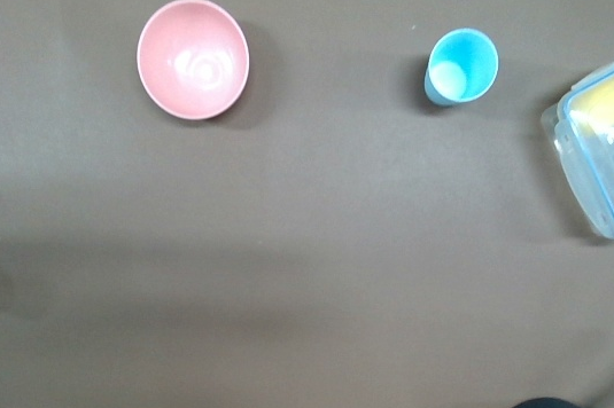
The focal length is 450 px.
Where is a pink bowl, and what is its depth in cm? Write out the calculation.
Position in the image: (192, 47)
Endpoints: (137, 58), (248, 58)
Apparent size = 248 − 137 = 111 px
Actual size ≈ 13.5 cm
Distance = focal length × actual size ÷ apparent size = 450 × 13.5 ÷ 111 = 54.7 cm
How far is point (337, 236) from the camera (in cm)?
60.6
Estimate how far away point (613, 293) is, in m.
0.610
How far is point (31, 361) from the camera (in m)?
0.651
